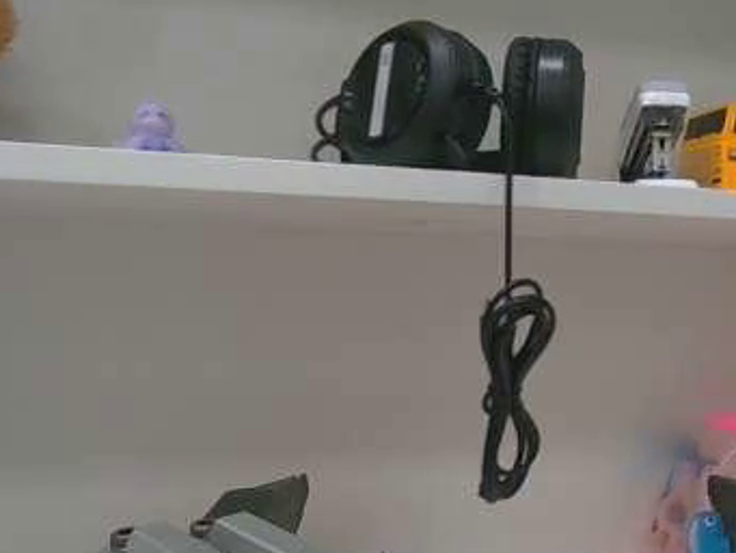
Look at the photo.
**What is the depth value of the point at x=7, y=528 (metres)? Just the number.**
0.65

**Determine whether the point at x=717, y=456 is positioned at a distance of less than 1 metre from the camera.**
yes

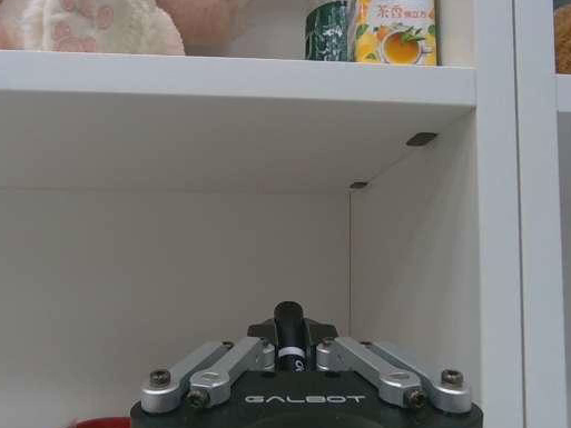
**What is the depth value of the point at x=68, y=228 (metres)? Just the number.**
0.40

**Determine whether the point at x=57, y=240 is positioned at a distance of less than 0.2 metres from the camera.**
no

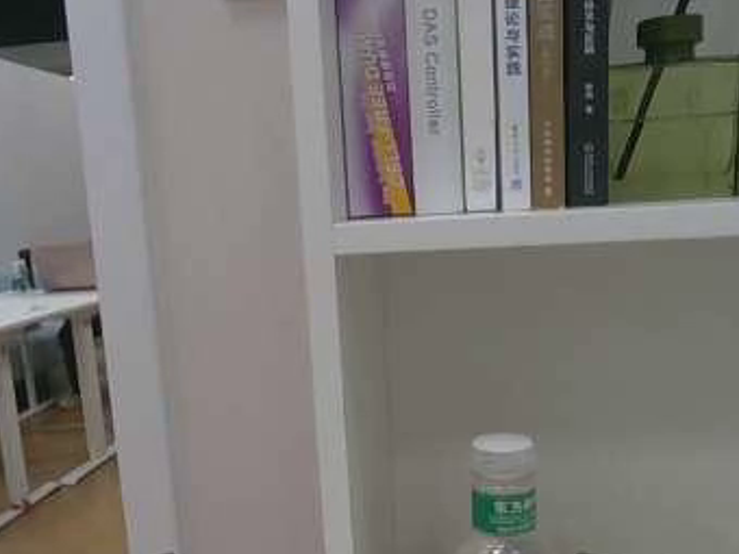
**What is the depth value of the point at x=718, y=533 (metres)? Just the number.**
0.73

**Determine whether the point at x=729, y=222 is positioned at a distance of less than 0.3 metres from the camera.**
no

